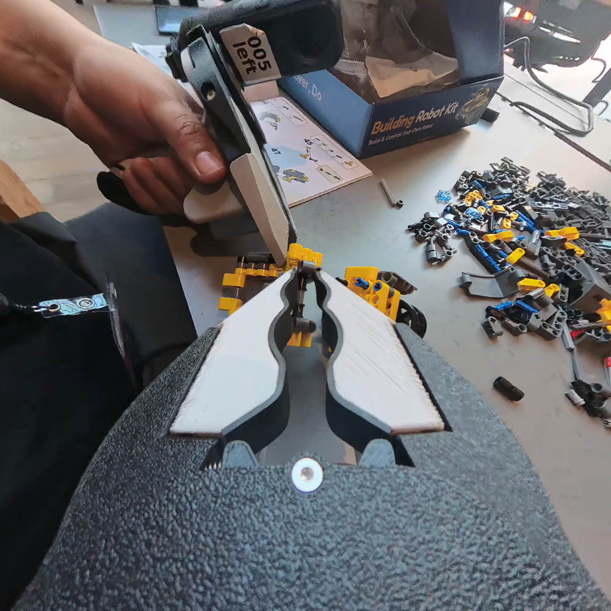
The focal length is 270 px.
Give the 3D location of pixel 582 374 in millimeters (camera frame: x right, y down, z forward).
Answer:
(206, 51, 200)

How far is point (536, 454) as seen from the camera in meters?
0.17

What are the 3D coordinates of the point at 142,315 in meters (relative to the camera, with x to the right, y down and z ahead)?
(-0.152, 0.009, 0.254)

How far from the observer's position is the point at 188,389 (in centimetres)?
7.3

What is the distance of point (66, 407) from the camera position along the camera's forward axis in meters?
0.13

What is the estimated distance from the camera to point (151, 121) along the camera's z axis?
168 millimetres

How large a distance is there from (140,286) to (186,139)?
0.559 ft

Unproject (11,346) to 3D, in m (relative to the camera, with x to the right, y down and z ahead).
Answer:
(-0.129, 0.018, 0.121)

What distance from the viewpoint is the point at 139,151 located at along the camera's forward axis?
190mm

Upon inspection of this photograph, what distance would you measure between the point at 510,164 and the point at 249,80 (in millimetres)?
325

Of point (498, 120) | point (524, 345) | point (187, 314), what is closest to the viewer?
point (524, 345)

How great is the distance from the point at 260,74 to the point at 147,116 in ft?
0.31

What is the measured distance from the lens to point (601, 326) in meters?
0.22

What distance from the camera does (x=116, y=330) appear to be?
6.66 inches

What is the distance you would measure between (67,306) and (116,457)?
5.22 inches

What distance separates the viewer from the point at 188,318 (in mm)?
254

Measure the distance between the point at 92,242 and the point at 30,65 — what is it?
0.17 metres

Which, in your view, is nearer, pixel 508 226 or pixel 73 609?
pixel 73 609

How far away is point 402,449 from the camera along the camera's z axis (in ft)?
0.20

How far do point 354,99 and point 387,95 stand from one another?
36 millimetres

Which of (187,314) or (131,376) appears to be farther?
(187,314)

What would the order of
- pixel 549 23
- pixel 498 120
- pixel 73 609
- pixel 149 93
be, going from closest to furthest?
pixel 73 609 < pixel 149 93 < pixel 498 120 < pixel 549 23

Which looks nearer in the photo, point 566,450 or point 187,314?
point 566,450
